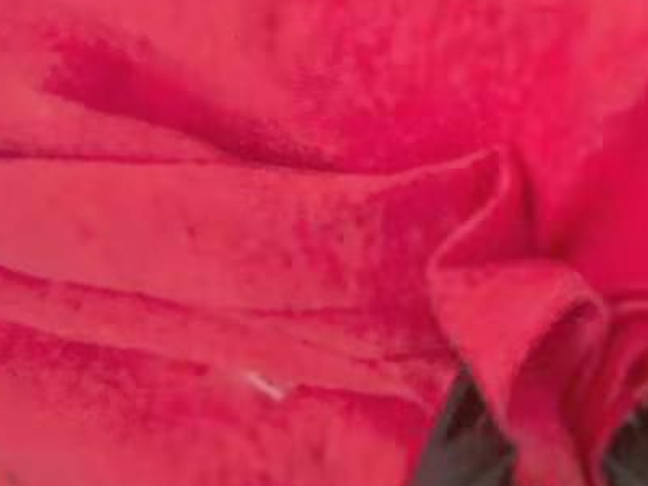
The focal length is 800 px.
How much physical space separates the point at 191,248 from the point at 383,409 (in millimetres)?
31

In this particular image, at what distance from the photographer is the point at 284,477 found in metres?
0.11

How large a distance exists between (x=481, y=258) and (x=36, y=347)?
77mm

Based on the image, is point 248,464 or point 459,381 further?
point 248,464

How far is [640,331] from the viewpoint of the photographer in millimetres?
77

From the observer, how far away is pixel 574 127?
0.08 metres

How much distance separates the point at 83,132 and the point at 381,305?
48 mm

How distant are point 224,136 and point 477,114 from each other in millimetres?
35

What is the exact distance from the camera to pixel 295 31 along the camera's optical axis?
0.325ft

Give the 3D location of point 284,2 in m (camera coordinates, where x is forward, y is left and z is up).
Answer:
(0.099, 0.004, 0.029)

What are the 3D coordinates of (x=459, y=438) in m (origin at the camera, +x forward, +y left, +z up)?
(0.079, -0.013, -0.020)

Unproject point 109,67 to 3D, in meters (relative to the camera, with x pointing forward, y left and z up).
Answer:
(0.113, 0.026, 0.023)

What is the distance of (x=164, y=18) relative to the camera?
107mm

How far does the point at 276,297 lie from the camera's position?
0.341ft

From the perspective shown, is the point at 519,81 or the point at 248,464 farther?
the point at 248,464

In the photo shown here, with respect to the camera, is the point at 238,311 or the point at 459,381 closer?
the point at 459,381

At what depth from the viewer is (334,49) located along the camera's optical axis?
9.7cm

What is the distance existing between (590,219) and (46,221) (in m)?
0.07

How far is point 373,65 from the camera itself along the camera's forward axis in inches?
3.73

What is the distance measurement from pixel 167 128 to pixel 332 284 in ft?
0.10

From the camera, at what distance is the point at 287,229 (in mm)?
100
